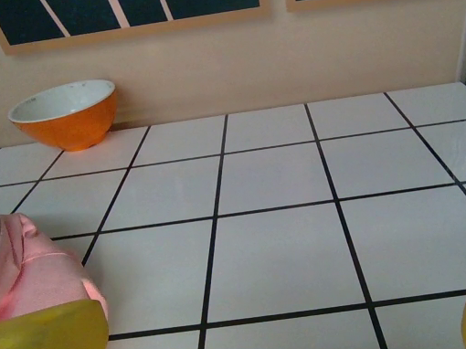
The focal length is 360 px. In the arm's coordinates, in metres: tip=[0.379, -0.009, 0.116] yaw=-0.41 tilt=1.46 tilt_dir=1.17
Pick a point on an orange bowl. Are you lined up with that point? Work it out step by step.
Orange bowl: pixel (68, 116)
Where the gripper would land if lowered straight down: below the image
Error right in the image ~ -0.224 m
Error up in the image ~ 0.295 m
Image right, in the arm's axes = (cos(yaw), sin(yaw)) = (cos(-0.41), sin(-0.41)) = (0.917, -0.399)
Image up, in the arm's axes = (-sin(yaw), cos(yaw)) = (0.399, 0.917)
Move = error right * image right + error up * image up = -0.224 * (0.917, -0.399) + 0.295 * (0.399, 0.917) = (-0.088, 0.360) m
Target = tip + move = (0.379, -0.009) + (-0.088, 0.360) = (0.291, 0.351) m
Length of the move = sqrt((-0.088)**2 + 0.360**2) = 0.371 m
Lined up (within 0.02 m)? 0.371 >= 0.02, so no
